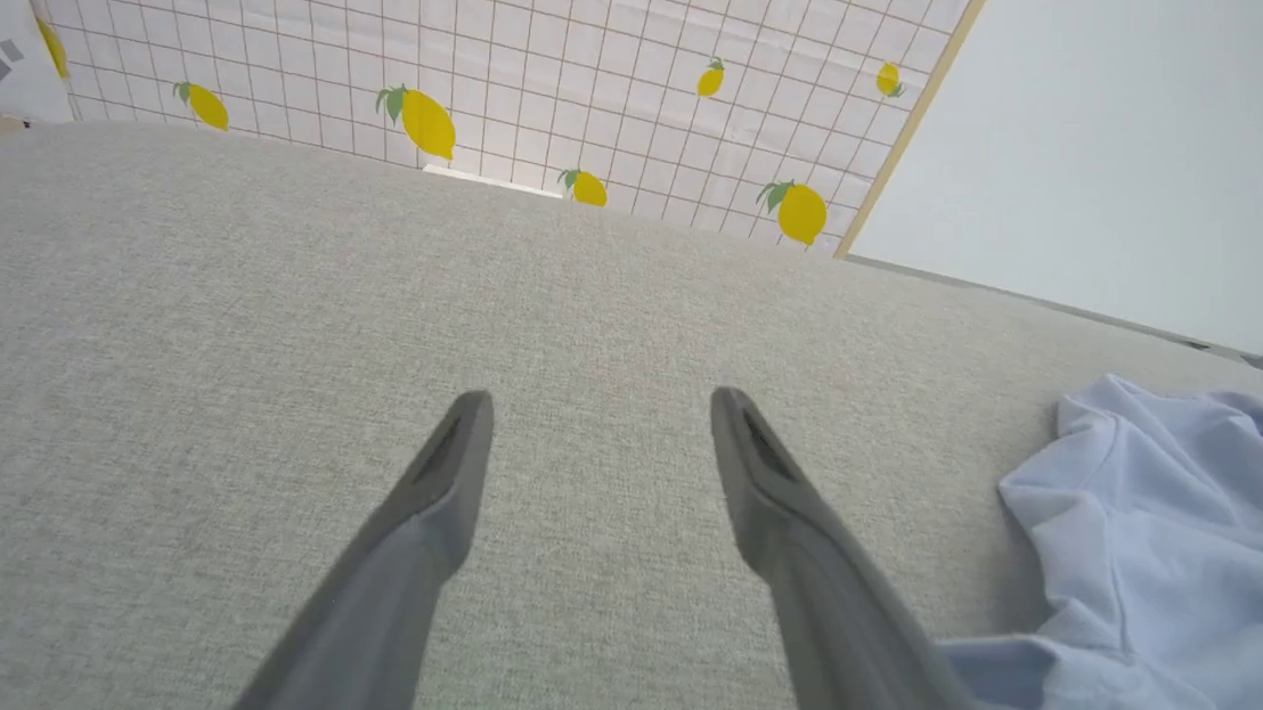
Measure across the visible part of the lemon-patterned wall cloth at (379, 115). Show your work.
Actual span ≈ 126.1 cm
Edges: (79, 115), (907, 115)
Apparent span = 907 - 79 = 828 px
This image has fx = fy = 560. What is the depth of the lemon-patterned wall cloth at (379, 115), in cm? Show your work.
Distance = focal length * actual span / apparent span = 560 * 126.1 / 828 = 85.3 cm
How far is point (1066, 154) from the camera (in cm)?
94.6
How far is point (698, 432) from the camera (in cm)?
21.7
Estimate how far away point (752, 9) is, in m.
0.702
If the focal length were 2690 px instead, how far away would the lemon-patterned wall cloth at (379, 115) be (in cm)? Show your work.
Distance = focal length * actual span / apparent span = 2690 * 126.1 / 828 = 409.7 cm
